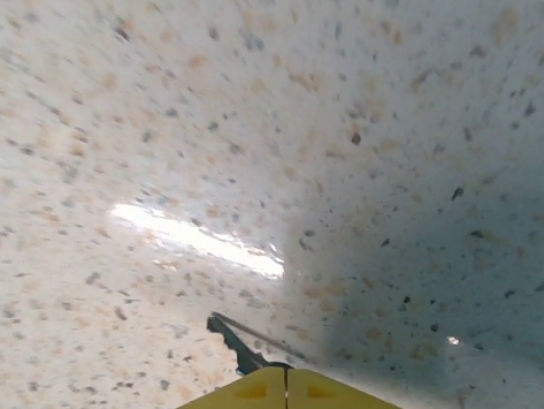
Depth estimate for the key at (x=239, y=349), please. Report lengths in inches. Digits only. 4.3
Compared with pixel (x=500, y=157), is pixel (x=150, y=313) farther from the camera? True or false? True.
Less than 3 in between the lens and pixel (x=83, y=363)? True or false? False.
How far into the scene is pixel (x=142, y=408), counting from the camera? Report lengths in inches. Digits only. 4.9
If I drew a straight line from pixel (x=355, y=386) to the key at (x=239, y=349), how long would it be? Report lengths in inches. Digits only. 1.1
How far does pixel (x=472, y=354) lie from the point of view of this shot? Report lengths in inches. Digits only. 3.7
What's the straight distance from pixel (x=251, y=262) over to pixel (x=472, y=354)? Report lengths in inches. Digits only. 2.0
